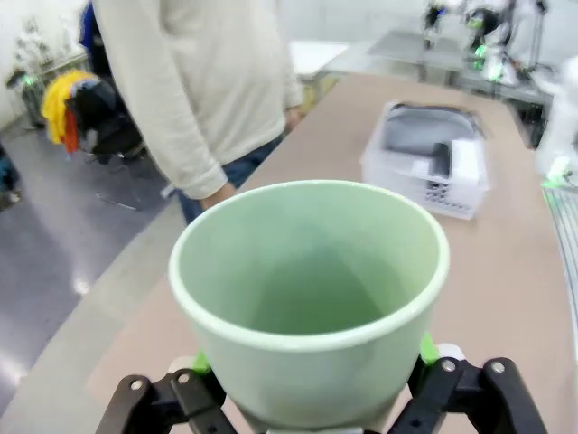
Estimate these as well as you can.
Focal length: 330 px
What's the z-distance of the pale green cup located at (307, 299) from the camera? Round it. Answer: Approx. 5 in.
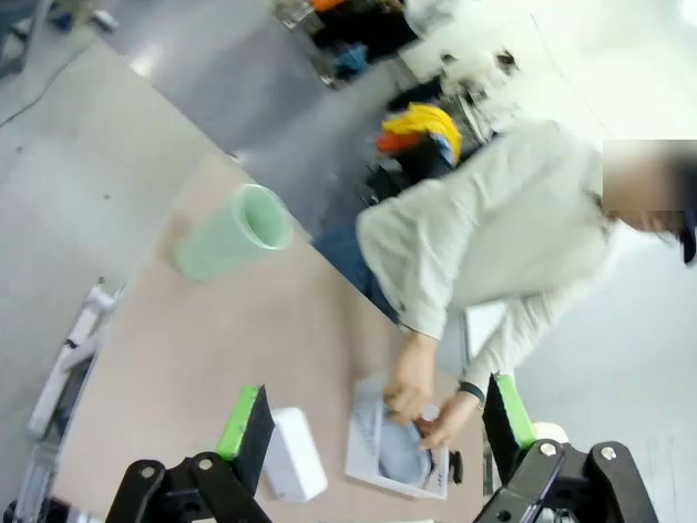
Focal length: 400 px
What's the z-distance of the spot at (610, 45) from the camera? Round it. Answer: Approx. 154 in.
